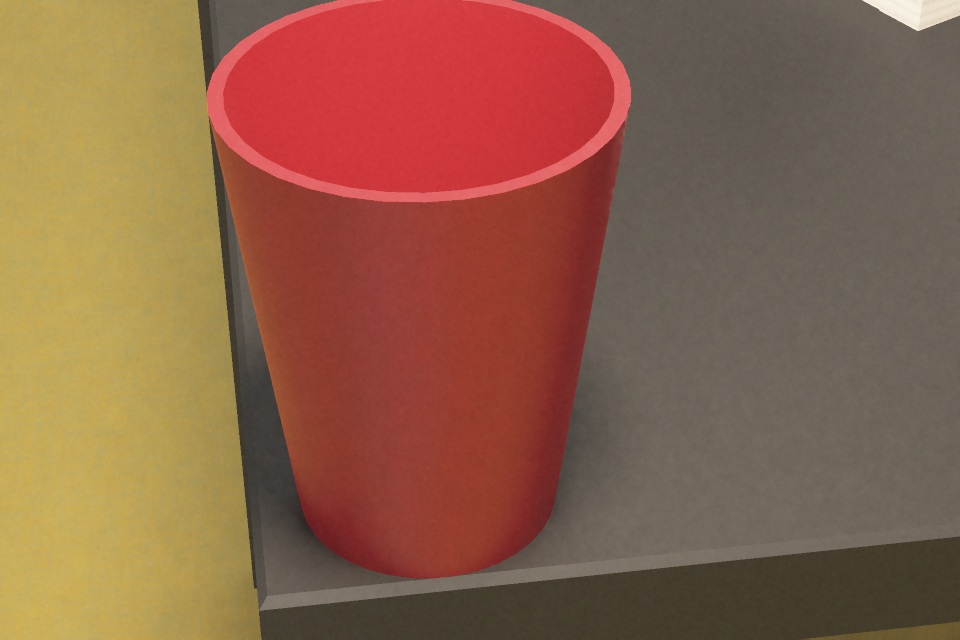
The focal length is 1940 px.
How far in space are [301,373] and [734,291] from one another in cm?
14.8

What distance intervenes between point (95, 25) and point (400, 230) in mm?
2068

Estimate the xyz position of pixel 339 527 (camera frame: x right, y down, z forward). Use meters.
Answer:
(-0.029, 0.043, 0.398)

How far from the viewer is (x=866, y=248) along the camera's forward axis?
497 millimetres

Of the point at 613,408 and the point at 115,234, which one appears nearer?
the point at 613,408

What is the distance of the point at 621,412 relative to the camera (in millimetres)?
444

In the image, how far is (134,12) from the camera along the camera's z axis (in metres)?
2.35

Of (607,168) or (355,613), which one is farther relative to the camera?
(355,613)

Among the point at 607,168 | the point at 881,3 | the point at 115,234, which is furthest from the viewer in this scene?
the point at 115,234

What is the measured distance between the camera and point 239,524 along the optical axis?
5.293 feet

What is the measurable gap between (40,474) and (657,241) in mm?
1249

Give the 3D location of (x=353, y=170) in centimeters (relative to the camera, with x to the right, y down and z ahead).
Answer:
(-2.7, -3.1, 40.7)

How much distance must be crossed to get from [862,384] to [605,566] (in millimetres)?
87

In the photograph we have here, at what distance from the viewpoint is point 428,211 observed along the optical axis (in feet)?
1.09

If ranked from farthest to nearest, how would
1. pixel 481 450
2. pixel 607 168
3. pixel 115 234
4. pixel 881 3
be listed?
pixel 115 234 > pixel 881 3 > pixel 481 450 > pixel 607 168

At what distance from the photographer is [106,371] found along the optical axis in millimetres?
1781

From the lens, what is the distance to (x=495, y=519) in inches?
15.47

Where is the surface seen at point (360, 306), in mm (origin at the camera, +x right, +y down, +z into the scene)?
(-22, -2, 350)

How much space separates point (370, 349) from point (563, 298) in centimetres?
3.8

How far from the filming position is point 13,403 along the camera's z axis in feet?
5.72

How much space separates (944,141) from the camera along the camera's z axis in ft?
1.77

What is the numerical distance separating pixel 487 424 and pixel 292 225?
0.190 feet
